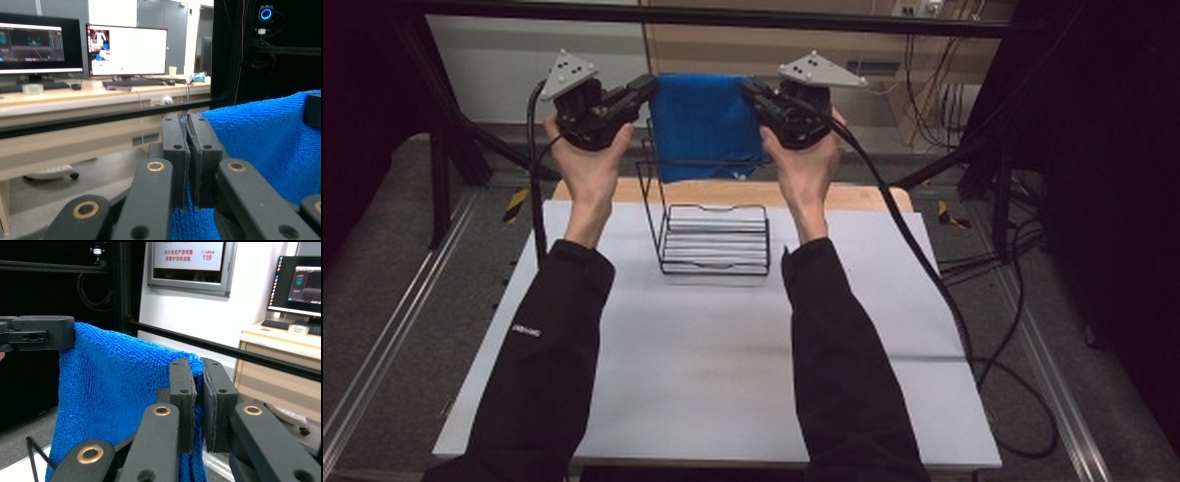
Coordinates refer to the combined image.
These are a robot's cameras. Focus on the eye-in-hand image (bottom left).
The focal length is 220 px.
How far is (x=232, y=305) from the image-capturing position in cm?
123.5

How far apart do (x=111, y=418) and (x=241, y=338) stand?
120.3cm

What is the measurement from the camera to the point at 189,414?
0.08 m

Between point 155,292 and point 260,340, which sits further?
point 155,292

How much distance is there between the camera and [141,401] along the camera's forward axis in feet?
0.46

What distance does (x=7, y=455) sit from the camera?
4.216ft

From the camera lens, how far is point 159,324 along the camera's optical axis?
5.340 ft

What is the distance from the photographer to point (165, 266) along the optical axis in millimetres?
1443

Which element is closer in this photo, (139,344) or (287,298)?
(139,344)

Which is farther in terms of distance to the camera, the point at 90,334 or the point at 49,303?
the point at 49,303

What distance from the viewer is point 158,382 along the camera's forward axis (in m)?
0.12

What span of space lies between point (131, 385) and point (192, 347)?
1388 millimetres

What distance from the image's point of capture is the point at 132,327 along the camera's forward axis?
1.43 m

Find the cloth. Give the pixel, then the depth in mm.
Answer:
(112, 387), 169 mm

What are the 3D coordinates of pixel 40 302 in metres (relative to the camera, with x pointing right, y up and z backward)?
(-0.643, 0.322, -1.210)

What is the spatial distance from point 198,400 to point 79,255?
1.42 m

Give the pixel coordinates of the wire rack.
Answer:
[31, 446]

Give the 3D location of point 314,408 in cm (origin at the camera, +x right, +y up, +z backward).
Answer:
(83.3, -25.3, -112.1)

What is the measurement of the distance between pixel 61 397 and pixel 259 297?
4.680ft
